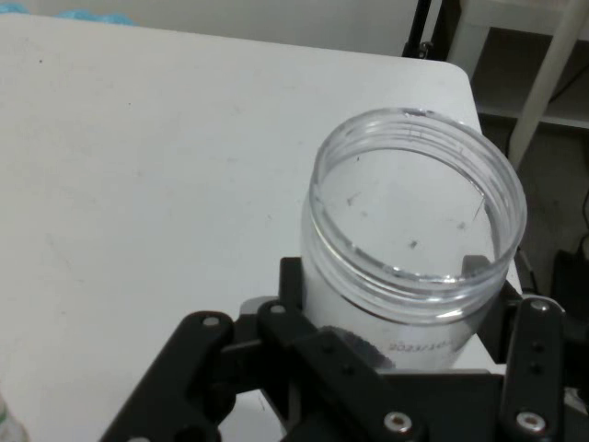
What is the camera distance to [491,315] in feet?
0.537

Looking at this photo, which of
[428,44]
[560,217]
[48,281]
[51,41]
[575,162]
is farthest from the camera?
[575,162]

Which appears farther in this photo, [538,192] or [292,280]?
[538,192]

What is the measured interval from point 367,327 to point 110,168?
42.7 cm

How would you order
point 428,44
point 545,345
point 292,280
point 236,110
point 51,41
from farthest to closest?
point 428,44
point 51,41
point 236,110
point 292,280
point 545,345

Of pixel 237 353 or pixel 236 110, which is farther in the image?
pixel 236 110

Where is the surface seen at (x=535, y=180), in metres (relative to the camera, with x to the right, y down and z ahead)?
(0.572, -0.096, 1.339)

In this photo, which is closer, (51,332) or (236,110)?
(51,332)

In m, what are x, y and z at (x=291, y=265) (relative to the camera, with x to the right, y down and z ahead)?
(-0.001, 0.015, 0.182)

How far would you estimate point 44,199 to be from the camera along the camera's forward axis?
500 mm

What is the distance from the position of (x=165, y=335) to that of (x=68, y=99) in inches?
12.13

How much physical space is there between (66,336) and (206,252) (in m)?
0.124

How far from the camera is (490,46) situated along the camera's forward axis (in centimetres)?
131.5

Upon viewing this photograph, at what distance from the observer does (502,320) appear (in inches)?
6.29

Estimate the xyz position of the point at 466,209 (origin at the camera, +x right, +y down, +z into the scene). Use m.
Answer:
(0.056, -0.004, 0.184)

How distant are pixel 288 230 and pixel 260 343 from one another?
352mm

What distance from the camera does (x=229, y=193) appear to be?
0.518m

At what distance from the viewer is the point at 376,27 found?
40.99 inches

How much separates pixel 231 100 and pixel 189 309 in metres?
0.265

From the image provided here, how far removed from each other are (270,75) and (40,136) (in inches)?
9.99

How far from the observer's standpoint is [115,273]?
453 millimetres

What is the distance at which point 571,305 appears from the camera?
3.556 ft

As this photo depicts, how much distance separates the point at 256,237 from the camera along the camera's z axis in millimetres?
486
